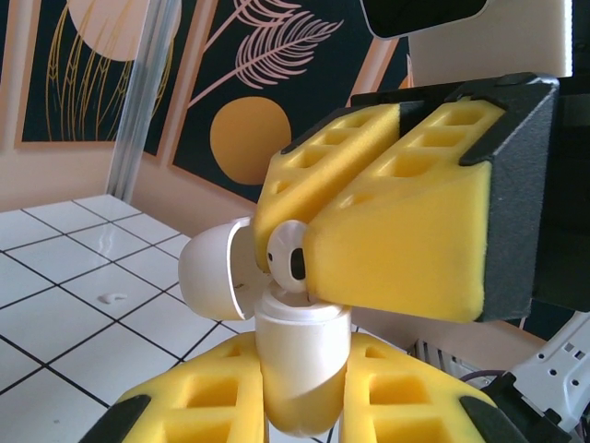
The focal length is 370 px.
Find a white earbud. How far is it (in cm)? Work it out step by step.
Location: (286, 254)
Endpoints: (287, 221), (287, 291)
Size in pixels = 291 - 221 = 70 px
Physical size ≈ 1.5 cm
Depth = focal length × physical size / size in pixels = 370 × 1.5 / 70 = 7.9 cm
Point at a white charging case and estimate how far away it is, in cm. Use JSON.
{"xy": [295, 341], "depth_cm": 7.0}
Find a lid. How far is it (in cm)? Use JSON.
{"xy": [210, 272], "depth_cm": 7.6}
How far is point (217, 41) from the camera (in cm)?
71.6
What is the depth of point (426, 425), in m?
0.056
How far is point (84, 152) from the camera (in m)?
0.715
